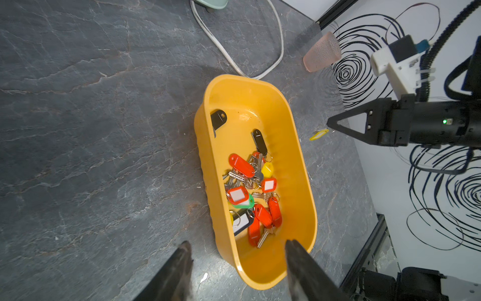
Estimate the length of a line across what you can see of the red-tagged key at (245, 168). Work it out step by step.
Actual size ≈ 5.0 cm
Opposite edges: (229, 157), (254, 174)
Size in pixels = √((254 - 229)² + (174 - 157)²) = 30 px
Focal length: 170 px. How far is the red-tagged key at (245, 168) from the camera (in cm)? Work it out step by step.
Distance = focal length · actual size / size in pixels = 170 · 5.0 / 30 = 28.3 cm
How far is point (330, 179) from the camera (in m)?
0.449
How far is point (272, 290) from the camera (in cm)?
26.8
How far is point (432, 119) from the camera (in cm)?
23.1
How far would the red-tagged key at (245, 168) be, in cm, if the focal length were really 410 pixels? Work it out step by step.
Distance = focal length · actual size / size in pixels = 410 · 5.0 / 30 = 68.3 cm
